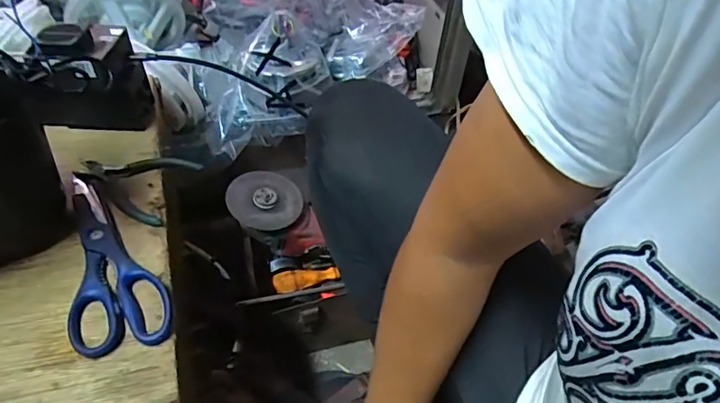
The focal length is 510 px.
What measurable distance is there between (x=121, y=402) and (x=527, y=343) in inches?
12.50

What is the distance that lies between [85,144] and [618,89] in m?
0.512

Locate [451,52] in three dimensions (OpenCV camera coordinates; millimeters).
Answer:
(145, -236, 804)

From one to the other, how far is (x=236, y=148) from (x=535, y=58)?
1.819 ft

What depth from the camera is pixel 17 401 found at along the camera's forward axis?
0.350 m

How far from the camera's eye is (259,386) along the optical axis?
0.608 meters

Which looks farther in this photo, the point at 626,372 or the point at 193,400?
the point at 193,400

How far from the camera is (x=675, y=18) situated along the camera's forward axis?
0.169m

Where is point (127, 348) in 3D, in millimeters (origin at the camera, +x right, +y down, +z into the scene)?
(-176, 111, 382)

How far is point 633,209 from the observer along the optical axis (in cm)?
19.8

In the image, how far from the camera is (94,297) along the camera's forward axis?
0.406 meters

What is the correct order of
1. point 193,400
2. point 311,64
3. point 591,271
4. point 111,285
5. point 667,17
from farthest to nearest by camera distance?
1. point 311,64
2. point 193,400
3. point 111,285
4. point 591,271
5. point 667,17

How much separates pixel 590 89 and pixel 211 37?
0.735 metres

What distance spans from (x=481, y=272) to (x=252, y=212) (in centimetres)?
37.4

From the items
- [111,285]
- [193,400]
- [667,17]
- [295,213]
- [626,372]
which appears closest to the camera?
[667,17]

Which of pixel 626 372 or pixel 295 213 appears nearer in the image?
pixel 626 372

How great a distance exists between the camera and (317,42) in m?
0.780

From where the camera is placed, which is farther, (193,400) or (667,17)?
(193,400)

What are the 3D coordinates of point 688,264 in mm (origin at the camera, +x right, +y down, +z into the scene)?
(112, 22, 173)

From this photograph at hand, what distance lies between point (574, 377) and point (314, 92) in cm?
60.5

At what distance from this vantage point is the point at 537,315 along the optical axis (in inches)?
17.14

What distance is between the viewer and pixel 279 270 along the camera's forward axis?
2.394 feet

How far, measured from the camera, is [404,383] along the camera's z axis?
0.421m
